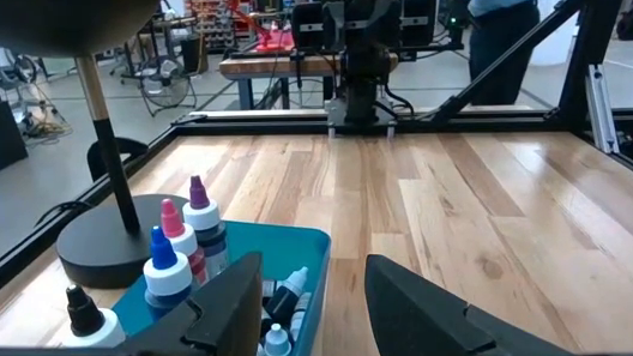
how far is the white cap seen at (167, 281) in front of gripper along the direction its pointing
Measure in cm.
Looks like 10 cm.
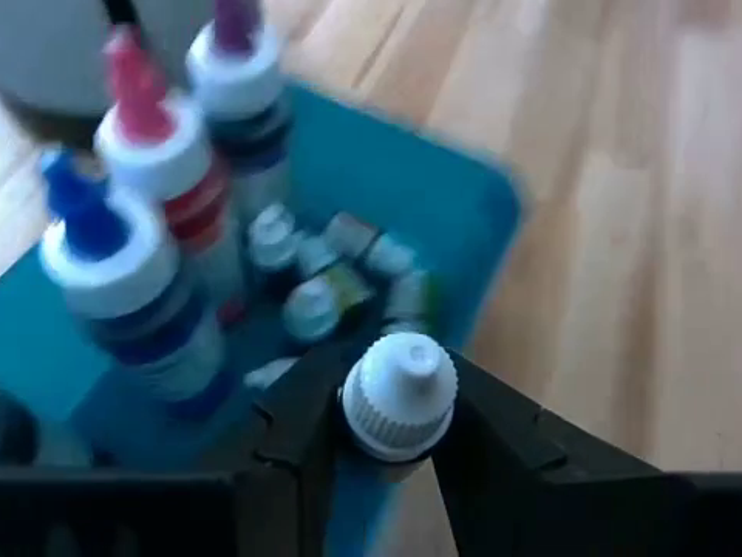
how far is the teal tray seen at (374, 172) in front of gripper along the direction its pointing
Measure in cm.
Looks like 11 cm.
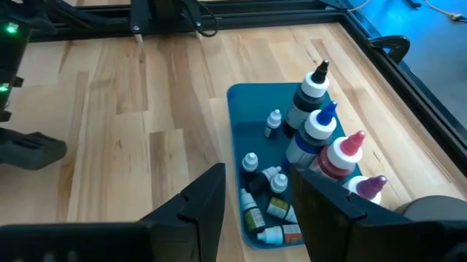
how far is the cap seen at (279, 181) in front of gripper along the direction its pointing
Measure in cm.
Looks like 12 cm.
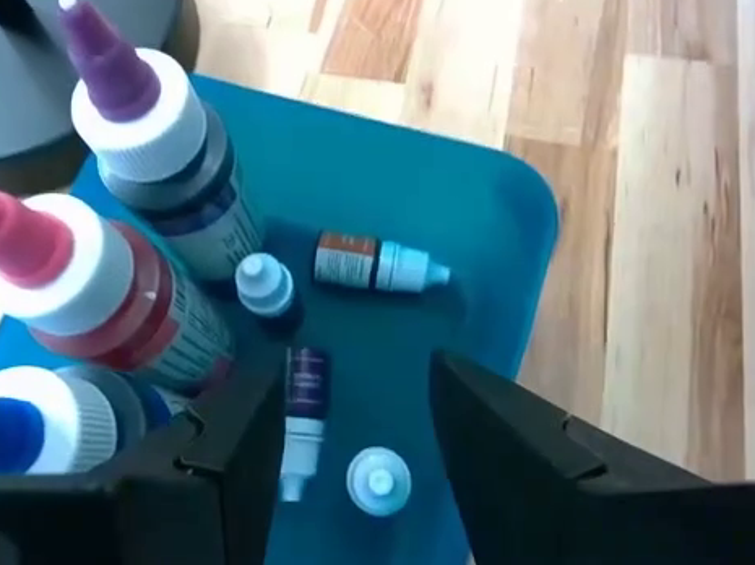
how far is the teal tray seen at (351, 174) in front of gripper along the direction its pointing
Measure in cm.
Looks like 7 cm.
